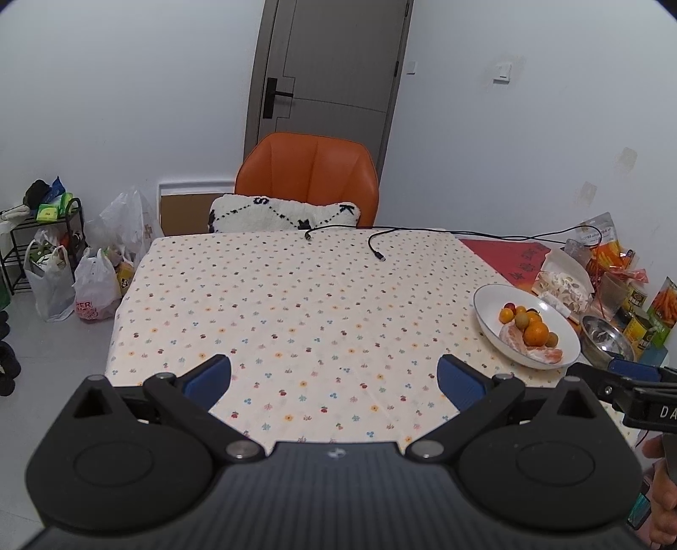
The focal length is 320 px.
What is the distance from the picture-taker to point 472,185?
50.50 inches

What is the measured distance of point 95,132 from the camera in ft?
3.895

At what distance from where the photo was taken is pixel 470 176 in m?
1.285

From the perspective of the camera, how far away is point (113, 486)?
0.126 ft

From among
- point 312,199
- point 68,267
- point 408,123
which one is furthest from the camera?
point 408,123

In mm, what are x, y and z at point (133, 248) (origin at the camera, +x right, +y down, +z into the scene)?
(-1049, -175, 1374)

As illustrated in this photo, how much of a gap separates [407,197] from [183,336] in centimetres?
162.1

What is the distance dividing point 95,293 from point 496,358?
5.129 ft

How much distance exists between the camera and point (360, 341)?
15.70 inches

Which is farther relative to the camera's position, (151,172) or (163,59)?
(151,172)

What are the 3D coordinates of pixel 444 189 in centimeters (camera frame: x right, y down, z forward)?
(53.8, -46.3, 145.2)

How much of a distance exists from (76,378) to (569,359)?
1627 millimetres

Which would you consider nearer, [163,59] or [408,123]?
[163,59]

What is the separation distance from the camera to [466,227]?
4.414 feet

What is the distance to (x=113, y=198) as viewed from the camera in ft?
4.696

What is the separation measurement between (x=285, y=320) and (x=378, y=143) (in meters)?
1.775

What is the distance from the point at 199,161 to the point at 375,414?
1.694 m

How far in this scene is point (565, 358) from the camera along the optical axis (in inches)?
15.02

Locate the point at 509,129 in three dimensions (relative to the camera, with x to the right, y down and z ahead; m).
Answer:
(0.707, -0.626, 1.033)

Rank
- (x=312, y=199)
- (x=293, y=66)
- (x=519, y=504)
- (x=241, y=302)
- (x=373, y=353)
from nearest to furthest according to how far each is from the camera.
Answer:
(x=519, y=504) < (x=373, y=353) < (x=241, y=302) < (x=312, y=199) < (x=293, y=66)

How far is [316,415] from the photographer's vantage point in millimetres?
294

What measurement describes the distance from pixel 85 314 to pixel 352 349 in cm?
148.5
